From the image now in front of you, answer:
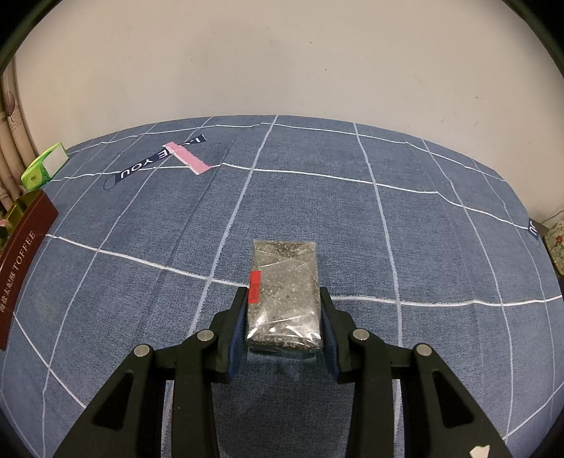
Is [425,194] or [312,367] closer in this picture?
[312,367]

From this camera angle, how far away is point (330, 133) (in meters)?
0.28

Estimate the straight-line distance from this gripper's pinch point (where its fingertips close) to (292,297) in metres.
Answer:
0.03

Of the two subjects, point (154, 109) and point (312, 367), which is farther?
point (154, 109)

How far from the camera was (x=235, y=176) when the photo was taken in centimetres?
20.7

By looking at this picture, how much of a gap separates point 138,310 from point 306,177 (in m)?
0.19

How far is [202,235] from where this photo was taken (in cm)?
16.0

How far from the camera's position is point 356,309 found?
0.12 m

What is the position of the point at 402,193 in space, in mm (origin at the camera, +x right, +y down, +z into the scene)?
(123, -47, 193)

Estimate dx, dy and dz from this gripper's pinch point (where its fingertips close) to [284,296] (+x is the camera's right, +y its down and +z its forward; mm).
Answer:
(1, -9, -28)

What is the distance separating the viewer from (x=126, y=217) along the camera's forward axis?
6.89 inches

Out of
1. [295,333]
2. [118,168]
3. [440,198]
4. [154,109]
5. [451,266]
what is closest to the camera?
[295,333]

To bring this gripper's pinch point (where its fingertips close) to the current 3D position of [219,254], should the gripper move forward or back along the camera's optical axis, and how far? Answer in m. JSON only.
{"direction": "forward", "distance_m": 0.020}

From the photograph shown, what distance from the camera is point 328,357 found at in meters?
0.08

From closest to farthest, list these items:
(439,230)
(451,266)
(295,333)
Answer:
(295,333) → (451,266) → (439,230)

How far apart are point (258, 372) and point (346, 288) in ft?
0.24

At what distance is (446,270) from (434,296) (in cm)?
3.1

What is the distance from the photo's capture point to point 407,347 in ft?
0.34

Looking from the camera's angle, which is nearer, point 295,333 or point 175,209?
point 295,333

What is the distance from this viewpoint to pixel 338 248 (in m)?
0.15

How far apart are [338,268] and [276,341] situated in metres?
0.07

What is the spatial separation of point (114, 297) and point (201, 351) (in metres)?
0.11

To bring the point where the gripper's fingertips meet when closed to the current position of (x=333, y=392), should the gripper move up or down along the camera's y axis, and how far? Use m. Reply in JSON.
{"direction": "down", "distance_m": 0.044}

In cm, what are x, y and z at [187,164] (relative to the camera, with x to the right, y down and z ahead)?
(-11.0, -8.8, 22.8)

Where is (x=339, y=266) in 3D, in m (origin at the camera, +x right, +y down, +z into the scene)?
(0.040, 0.018, 0.142)

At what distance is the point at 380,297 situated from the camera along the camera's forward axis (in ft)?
0.41

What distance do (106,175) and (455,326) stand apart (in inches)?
16.85
